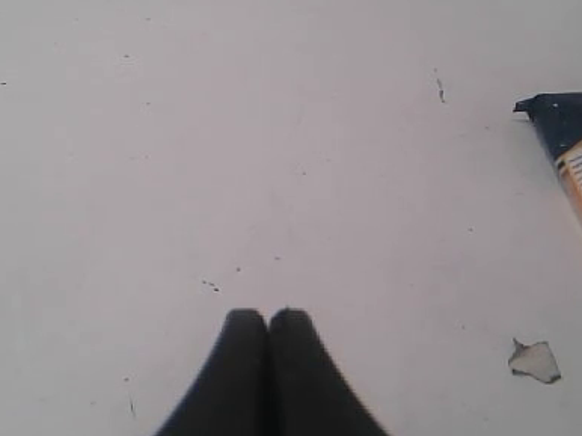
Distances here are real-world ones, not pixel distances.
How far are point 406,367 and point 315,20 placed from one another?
29.8 cm

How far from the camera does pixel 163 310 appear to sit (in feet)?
1.037

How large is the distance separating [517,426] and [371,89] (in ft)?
0.770

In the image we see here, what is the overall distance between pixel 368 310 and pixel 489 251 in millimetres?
74

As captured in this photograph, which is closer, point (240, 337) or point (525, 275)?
point (240, 337)

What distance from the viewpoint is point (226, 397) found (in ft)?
0.293

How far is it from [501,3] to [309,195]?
0.276 metres

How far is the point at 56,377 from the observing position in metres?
0.287

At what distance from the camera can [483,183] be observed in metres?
0.399

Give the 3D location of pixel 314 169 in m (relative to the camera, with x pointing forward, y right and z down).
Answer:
(0.397, 0.013, -0.026)

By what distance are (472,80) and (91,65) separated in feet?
0.797

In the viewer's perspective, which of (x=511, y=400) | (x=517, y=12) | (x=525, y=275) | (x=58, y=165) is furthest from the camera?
(x=517, y=12)

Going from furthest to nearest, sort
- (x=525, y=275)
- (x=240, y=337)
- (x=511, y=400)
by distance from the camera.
(x=525, y=275)
(x=511, y=400)
(x=240, y=337)

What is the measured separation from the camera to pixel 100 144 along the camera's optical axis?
0.400m

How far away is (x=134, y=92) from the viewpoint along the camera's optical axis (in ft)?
1.444

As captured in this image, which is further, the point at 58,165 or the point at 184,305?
the point at 58,165

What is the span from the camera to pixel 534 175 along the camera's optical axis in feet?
1.333

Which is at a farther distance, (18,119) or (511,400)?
(18,119)

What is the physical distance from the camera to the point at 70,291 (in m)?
0.320

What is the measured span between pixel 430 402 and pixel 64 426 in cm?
13.7

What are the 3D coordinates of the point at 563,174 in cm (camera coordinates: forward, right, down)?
(39.3, 14.1, -2.3)

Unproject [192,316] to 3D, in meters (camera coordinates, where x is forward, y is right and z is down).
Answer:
(0.315, -0.042, 0.041)

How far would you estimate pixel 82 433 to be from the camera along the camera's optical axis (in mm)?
271
